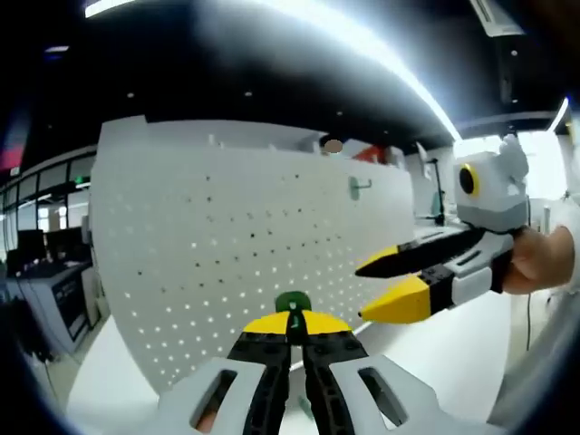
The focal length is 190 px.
(1) How far is the white perforated mounting plate near (208, 245) from where the picture was taken? I need it in millimeters.
Solution: 219 millimeters.
(2) Need depth of pixel (315, 71) from the camera. I need it in millimeters.
Solution: Pixel (315, 71) sits about 1844 millimeters away.
(3) How far apart are the white perforated mounting plate near (208, 245) and the small green hook assembly near (293, 302) in real space, point to point? I need it in millimeters.
Solution: They're about 148 millimeters apart.
(4) Depth ordering question: pixel (197, 222) in front of pixel (230, 70) relative to the camera?
Solution: yep
(5) distance from camera to pixel (163, 195)? I need it in millimeters.
Solution: Looks like 189 millimeters.
(6) distance from pixel (339, 245) to pixel (163, 195)? I need it in millimeters.
Solution: It's about 284 millimeters.
